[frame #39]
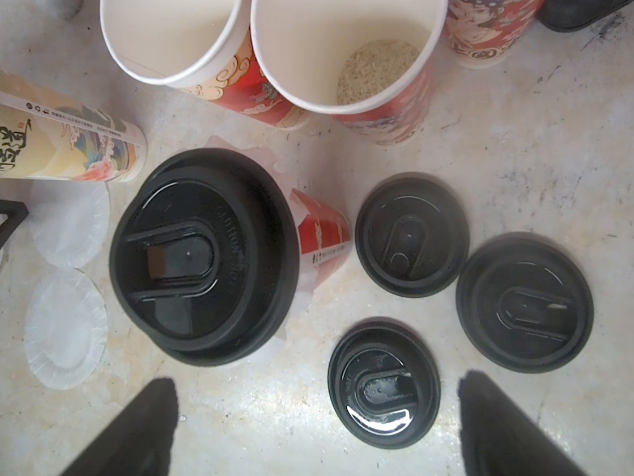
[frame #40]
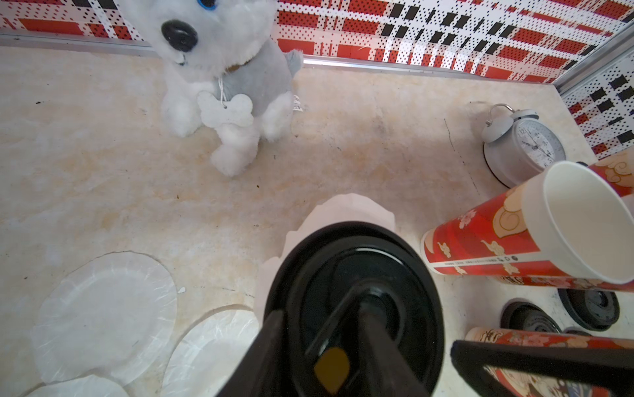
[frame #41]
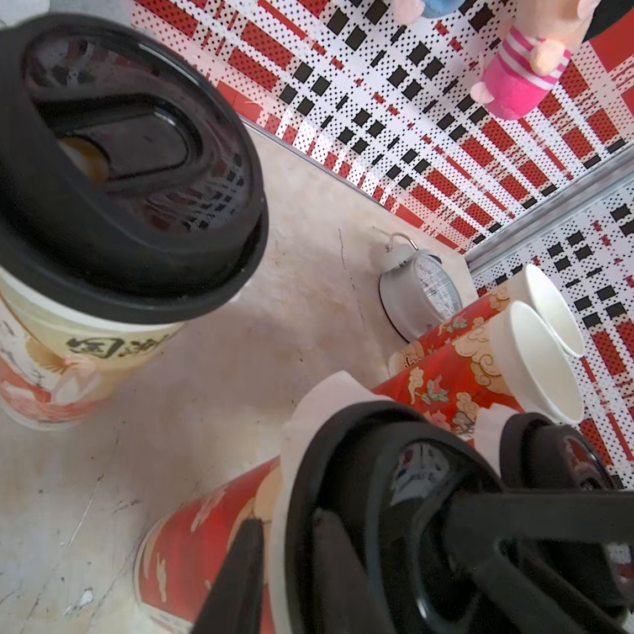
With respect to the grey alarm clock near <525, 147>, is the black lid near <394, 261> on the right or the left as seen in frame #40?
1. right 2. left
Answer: 2
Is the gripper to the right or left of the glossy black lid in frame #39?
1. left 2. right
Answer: 1
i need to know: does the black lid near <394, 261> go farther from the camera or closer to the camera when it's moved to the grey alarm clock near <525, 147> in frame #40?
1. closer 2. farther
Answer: 2
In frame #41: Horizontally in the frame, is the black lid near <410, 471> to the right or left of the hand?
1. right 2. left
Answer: 1
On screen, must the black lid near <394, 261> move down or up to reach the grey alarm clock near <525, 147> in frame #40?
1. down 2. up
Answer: 2
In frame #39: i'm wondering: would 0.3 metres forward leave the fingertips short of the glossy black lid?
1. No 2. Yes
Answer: 1
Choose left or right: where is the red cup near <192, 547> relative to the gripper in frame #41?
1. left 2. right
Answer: 1
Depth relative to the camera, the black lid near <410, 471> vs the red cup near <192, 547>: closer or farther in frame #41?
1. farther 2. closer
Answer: 2
